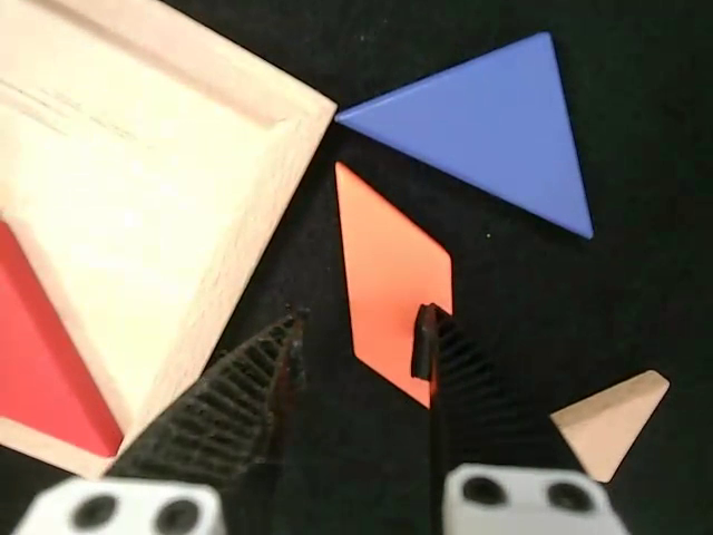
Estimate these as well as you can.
Q1. So how far is the orange parallelogram at (x=390, y=273) from the point at (x=30, y=493)? Give it in inches. Just the number.
A1. 5.1

Q2. Estimate depth: the point at (x=394, y=336). Give it in inches. Just the number.
A2. 5.2

Q3. closer to camera: the point at (x=30, y=493) or the point at (x=138, y=169)?
A3. point at (x=138, y=169)

Q4. Need depth of the orange parallelogram at (x=390, y=273) from the camera. Give it in inches. Just the number.
A4. 5.0

Q5. Find the distance between the point at (x=529, y=275) and the camera. Give it in inches. Just the number.
A5. 5.2

